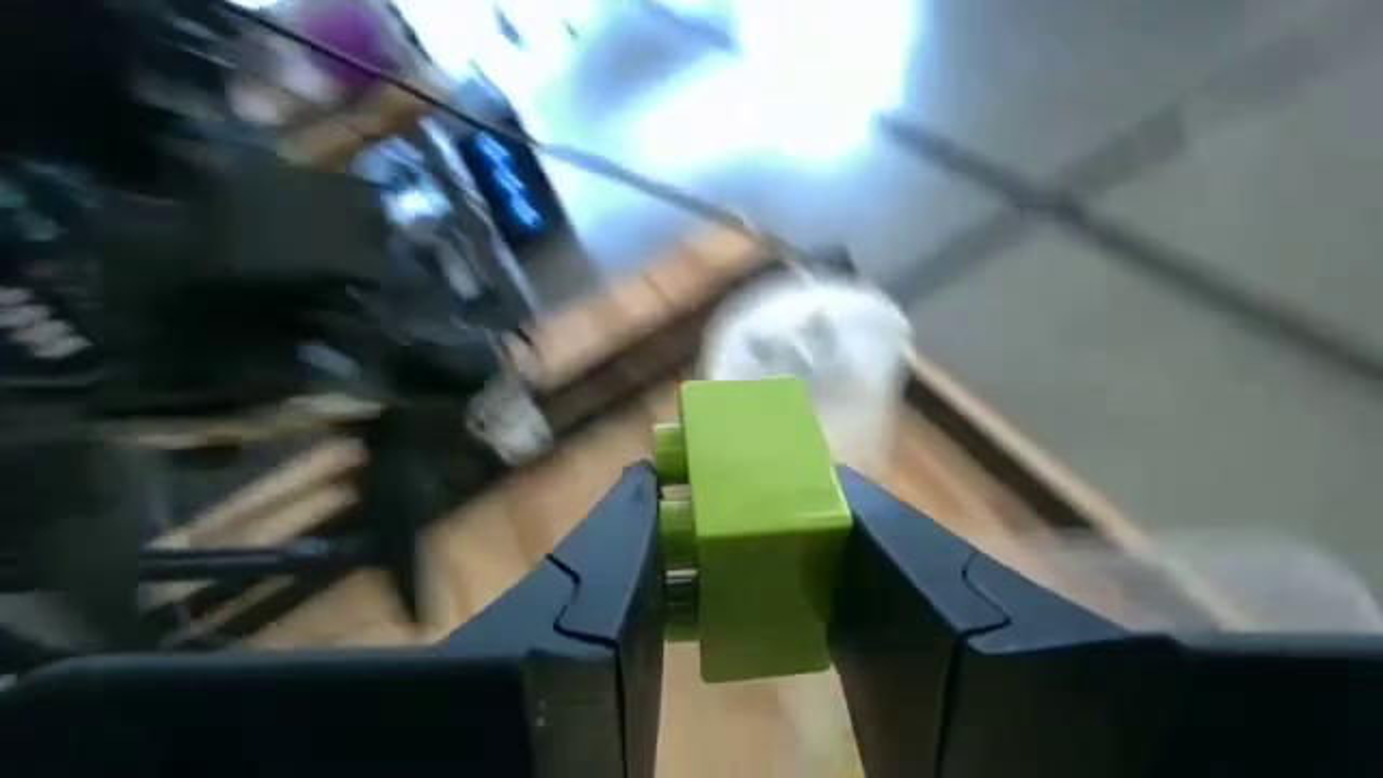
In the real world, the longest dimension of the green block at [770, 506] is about 43 mm.
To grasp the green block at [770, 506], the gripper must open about 19 mm.
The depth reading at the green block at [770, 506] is 88 mm.
